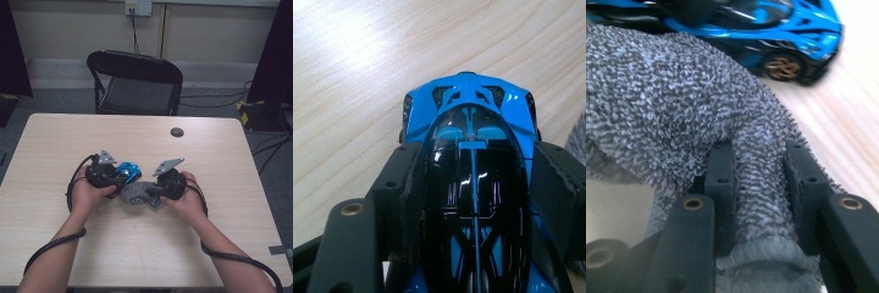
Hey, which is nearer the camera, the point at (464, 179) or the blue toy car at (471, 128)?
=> point at (464, 179)
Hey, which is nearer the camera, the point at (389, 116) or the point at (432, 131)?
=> point at (432, 131)
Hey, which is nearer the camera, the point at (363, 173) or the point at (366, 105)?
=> point at (363, 173)
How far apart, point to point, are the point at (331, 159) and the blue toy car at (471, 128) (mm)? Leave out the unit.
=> 83
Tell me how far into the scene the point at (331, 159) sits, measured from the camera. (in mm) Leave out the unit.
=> 149
